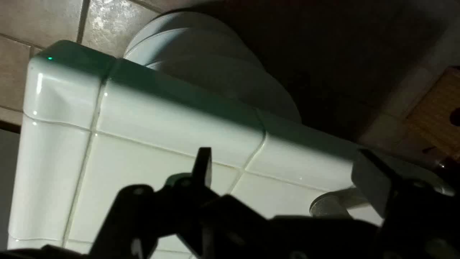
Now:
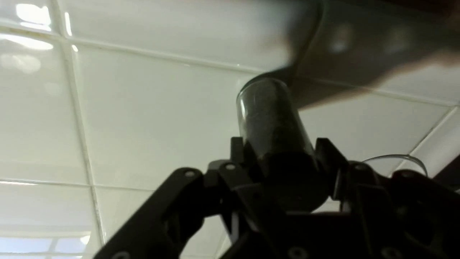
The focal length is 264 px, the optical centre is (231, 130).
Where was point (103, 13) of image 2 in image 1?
[272, 162]
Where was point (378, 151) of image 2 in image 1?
hidden
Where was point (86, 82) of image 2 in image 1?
[238, 190]
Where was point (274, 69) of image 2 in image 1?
[336, 191]
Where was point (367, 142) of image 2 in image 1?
hidden
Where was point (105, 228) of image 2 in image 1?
out of view
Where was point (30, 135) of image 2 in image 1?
hidden
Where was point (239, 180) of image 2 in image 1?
on the gripper
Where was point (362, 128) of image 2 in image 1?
hidden
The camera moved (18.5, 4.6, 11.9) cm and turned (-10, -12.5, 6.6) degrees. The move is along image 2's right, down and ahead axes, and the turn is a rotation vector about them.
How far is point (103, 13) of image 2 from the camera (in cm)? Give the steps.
Same point in image 1: (272, 162)
Lens distortion: small
Corrected for the turn = (272, 162) rotated by (10, 12.5, -6.6) degrees = (335, 108)
Parallax in x = 335 - 103 = 232 px
Pixels from centre = 335 - 231 = 104 px
Depth = (focal length * move right - pixels from centre * move ahead) / parallax = (264 * 18.5 - 104 * 11.9) / 232 = (4884 - 1237.6) / 232 = 3646.4 / 232 = 15.7 cm
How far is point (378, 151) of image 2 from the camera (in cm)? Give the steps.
Same point in image 1: hidden, so can't triangulate
Depth by eye ~ 26.1 cm
